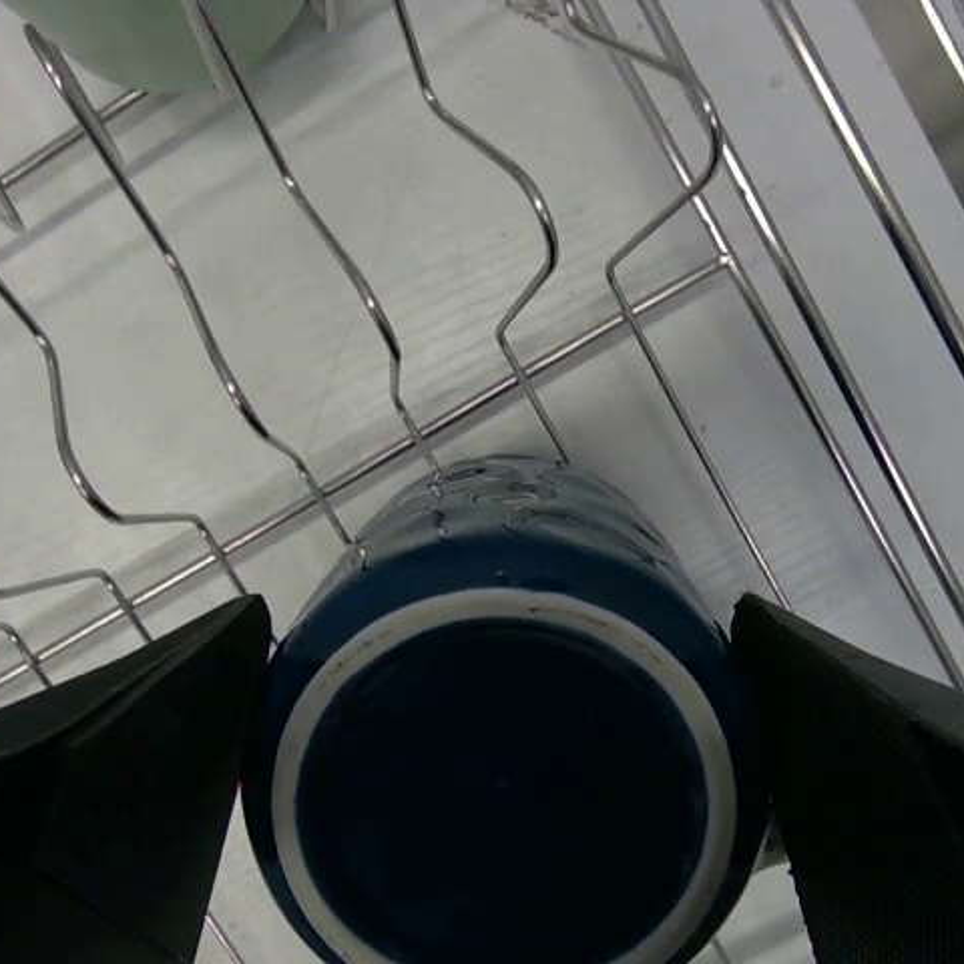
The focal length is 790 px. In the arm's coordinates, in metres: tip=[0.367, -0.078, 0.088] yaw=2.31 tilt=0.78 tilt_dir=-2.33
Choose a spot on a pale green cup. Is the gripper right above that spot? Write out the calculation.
Pale green cup: at (139, 45)
Where the gripper would land: (494, 589)
Gap right in the picture: about -0.079 m
Gap up in the picture: about 0.112 m
Picture right, in the arm's axes = (cos(yaw), sin(yaw)) = (cos(2.31), sin(2.31)) = (-0.674, 0.739)
Picture up, in the arm's axes = (-sin(yaw), cos(yaw)) = (-0.739, -0.674)
Move = gap right * picture right + gap up * picture up = -0.079 * (-0.674, 0.739) + 0.112 * (-0.739, -0.674) = (-0.030, -0.134) m
New position = tip + move = (0.367, -0.078) + (-0.030, -0.134) = (0.337, -0.212) m
Distance to move = sqrt((-0.030)^2 + (-0.134)^2) = 0.137 m
Lined up (within 0.02 m)? 0.137 >= 0.02, so no
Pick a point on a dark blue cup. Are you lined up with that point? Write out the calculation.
Dark blue cup: at (501, 758)
Where the gripper would land: (494, 589)
Gap right in the picture: about 0.004 m
Gap up in the picture: about -0.017 m
Picture right, in the arm's axes = (cos(yaw), sin(yaw)) = (cos(2.31), sin(2.31)) = (-0.674, 0.739)
Picture up, in the arm's axes = (-sin(yaw), cos(yaw)) = (-0.739, -0.674)
Move = gap right * picture right + gap up * picture up = 0.004 * (-0.674, 0.739) + (-0.017) * (-0.739, -0.674) = (0.010, 0.014) m
New position = tip + move = (0.367, -0.078) + (0.010, 0.014) = (0.377, -0.064) m
Distance to move = sqrt(0.010^2 + 0.014^2) = 0.017 m
Lined up (within 0.02 m)? 0.017 < 0.02, so yes
